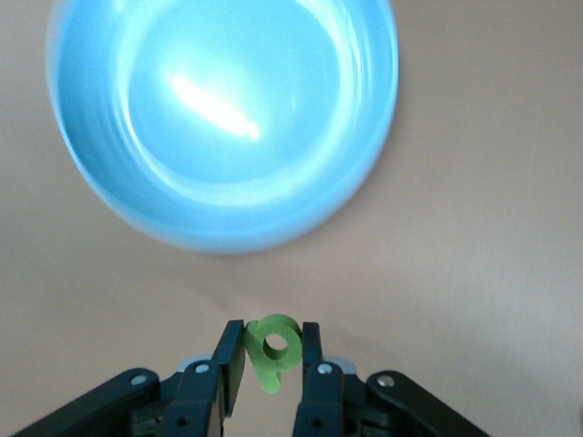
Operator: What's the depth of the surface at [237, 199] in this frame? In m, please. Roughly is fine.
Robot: 0.22
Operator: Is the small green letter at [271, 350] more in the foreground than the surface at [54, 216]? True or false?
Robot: true
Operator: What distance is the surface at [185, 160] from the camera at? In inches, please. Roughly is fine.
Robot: 9
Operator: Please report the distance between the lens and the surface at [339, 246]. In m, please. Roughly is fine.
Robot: 0.22
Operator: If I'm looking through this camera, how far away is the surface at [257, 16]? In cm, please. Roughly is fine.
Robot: 22
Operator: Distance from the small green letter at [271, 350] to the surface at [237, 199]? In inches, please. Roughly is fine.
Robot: 4
